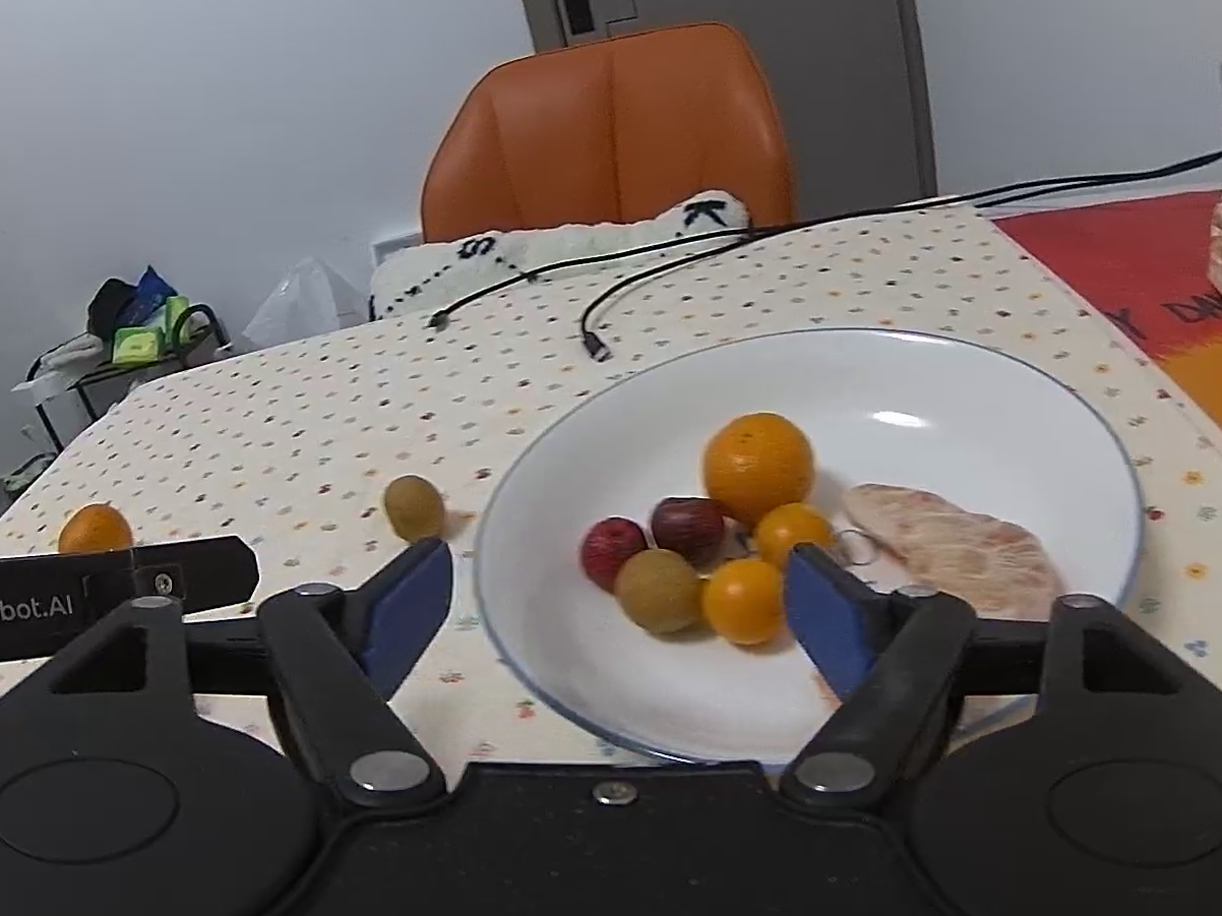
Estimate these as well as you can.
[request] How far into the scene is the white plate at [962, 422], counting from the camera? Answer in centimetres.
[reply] I'd say 25.9 centimetres.
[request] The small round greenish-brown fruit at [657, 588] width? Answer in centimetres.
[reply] I'd estimate 2.4 centimetres.
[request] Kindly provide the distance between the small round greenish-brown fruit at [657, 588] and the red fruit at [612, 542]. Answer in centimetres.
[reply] Around 2.9 centimetres.
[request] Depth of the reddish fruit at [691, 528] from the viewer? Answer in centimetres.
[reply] I'd estimate 23.9 centimetres.
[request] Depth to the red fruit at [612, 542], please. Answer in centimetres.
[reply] 24.0 centimetres or so.
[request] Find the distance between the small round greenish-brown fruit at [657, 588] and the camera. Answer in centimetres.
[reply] Approximately 21.5 centimetres.
